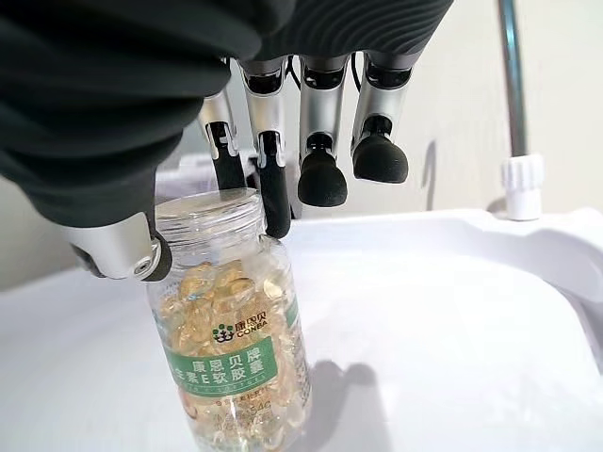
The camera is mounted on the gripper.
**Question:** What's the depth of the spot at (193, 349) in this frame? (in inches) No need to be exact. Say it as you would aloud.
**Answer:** three inches

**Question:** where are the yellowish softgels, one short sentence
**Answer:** The softgels are inside the bottle.

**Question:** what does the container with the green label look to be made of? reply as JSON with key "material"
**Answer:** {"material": "clear plastic"}

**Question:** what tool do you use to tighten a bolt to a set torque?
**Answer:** A torque wrench

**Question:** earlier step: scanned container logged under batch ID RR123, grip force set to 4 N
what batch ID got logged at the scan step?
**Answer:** RR123

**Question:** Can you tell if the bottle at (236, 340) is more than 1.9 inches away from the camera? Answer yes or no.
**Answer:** yes

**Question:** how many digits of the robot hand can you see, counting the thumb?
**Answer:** Five digits

